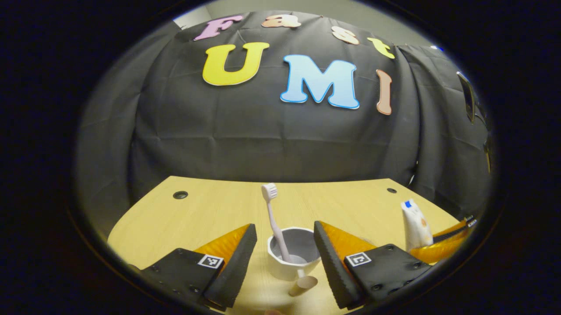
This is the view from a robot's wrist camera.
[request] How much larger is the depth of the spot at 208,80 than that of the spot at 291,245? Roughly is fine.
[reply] 27 cm
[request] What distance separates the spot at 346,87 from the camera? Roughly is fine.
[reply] 55 cm
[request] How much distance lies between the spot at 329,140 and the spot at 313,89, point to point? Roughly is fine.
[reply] 29 cm
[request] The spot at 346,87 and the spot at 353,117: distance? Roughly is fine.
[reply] 18 cm
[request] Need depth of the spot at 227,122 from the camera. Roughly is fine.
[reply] 58 cm
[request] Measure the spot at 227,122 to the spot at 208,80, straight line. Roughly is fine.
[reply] 28 cm
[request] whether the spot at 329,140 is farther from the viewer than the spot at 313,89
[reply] yes
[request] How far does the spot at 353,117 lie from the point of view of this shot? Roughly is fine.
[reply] 62 cm
